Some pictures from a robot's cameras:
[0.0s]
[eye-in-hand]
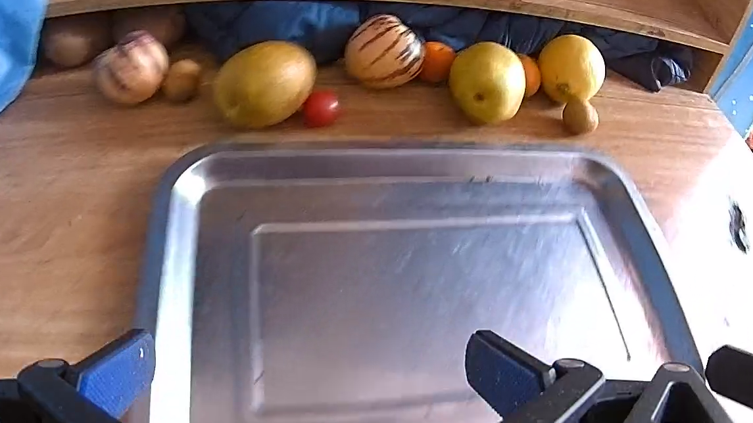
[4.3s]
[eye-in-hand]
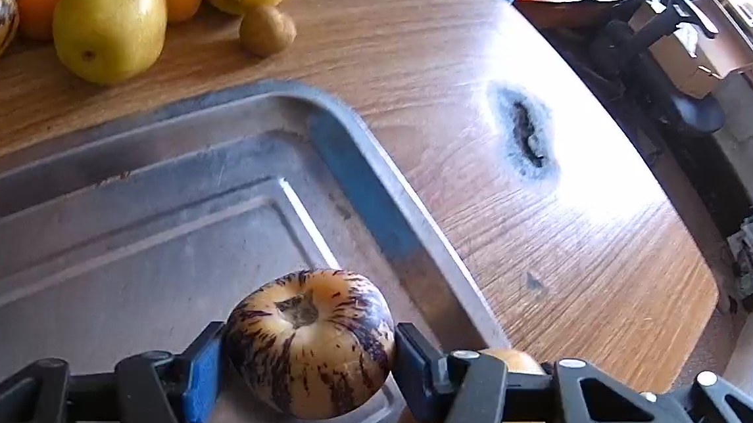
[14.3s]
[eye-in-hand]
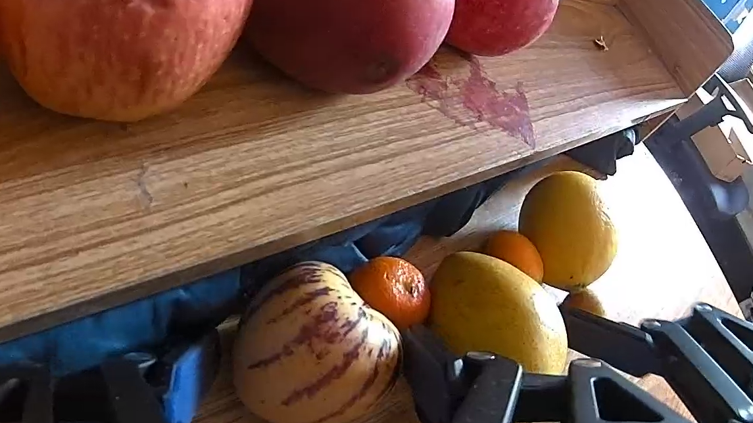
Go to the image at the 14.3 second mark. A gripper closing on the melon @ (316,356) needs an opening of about forty-eight millimetres.
